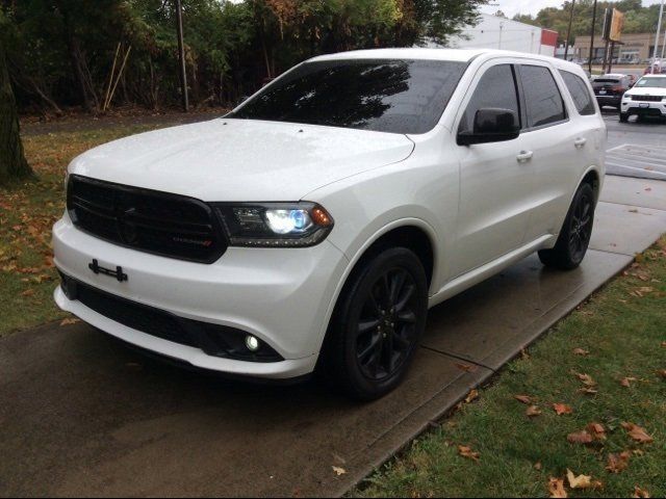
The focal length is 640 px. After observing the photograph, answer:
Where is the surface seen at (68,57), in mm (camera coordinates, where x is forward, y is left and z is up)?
(16922, 6957, 5043)

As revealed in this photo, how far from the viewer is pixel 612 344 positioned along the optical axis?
13.6ft

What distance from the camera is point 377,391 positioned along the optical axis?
10.9ft

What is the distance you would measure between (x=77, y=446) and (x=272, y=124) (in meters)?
2.14

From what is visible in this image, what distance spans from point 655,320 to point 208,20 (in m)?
18.4

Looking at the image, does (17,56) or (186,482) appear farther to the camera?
(17,56)

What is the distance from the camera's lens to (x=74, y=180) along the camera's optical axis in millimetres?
3410

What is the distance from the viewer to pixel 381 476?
8.95ft

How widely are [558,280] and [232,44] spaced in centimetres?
1762

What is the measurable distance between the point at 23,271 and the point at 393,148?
3346mm

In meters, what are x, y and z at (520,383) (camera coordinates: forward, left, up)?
(3.60, -1.05, -0.75)

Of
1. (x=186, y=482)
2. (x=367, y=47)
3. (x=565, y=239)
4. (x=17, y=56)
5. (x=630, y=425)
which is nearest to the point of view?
(x=186, y=482)

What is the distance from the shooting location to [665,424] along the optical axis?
10.7 feet

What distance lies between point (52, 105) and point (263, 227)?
15630 millimetres

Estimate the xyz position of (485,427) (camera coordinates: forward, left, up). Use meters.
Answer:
(3.13, -0.74, -0.87)

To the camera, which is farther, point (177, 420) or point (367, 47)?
point (367, 47)

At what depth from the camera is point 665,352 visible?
407 centimetres

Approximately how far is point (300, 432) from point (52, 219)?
15.1ft

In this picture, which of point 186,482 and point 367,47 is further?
point 367,47

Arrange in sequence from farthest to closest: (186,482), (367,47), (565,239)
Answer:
(367,47)
(565,239)
(186,482)

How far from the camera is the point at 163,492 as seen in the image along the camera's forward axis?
259 cm

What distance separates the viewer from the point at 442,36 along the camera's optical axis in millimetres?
30188

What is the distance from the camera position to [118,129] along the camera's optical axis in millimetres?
13945
